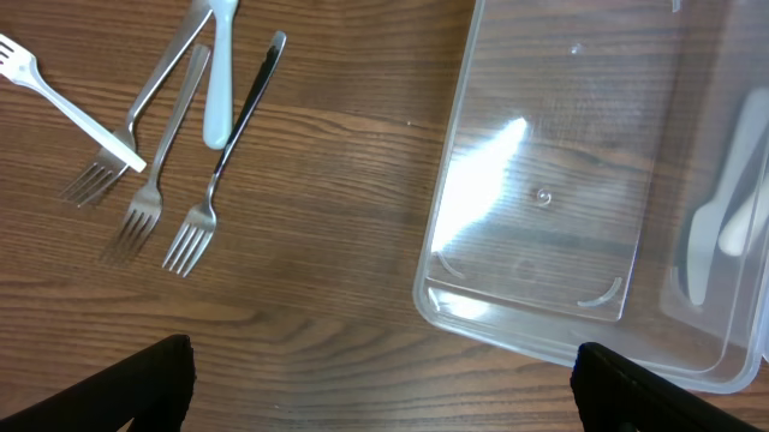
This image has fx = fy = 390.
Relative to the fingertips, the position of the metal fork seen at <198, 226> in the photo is higher.
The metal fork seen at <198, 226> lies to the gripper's left.
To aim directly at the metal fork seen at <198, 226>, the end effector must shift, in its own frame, down.
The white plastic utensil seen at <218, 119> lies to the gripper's left.
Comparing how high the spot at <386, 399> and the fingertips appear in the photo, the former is lower.
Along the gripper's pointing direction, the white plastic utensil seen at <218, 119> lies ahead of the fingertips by 231 mm.
